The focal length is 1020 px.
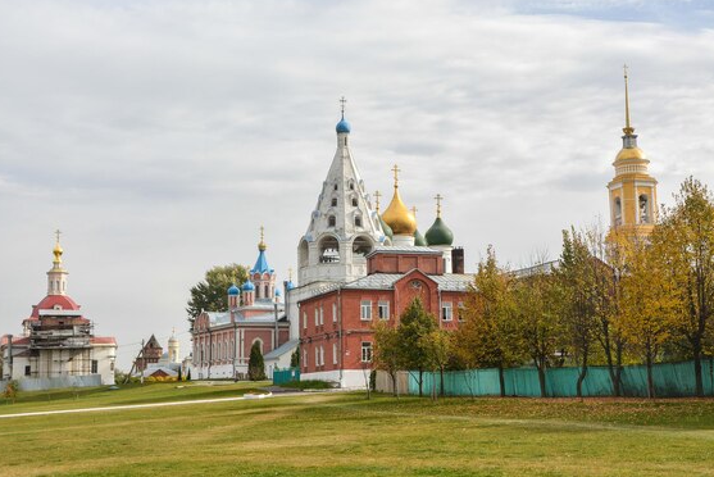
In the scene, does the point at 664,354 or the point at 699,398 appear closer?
the point at 699,398

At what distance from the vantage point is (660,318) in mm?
38150

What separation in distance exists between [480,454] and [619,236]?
2436cm

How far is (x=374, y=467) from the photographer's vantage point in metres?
19.3

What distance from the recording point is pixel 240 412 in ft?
142

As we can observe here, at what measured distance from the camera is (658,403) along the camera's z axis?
36053 mm

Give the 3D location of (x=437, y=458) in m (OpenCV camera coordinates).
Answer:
(1.65, 4.49, 20.79)

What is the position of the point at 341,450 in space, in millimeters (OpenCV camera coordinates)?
(-350, 4838, 23252)

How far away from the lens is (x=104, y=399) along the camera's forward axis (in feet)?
231

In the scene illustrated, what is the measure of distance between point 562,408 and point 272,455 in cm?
1594

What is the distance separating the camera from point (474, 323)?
46.1 meters

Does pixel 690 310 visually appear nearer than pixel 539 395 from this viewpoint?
Yes

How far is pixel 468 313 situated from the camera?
47.3 m

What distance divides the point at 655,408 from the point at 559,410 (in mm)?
3157

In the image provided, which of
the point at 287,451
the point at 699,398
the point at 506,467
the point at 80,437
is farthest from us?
the point at 699,398

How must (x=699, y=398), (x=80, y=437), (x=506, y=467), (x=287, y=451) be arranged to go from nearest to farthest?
(x=506, y=467)
(x=287, y=451)
(x=80, y=437)
(x=699, y=398)

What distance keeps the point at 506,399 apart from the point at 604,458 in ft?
79.6

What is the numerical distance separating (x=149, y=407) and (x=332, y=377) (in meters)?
16.8

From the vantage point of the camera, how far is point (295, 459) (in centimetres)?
2147

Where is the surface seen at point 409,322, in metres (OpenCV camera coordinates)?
(2.50, 3.99, 48.40)

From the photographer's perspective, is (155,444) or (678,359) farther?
(678,359)

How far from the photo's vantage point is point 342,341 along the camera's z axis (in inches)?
2591

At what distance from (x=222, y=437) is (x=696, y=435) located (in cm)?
1306
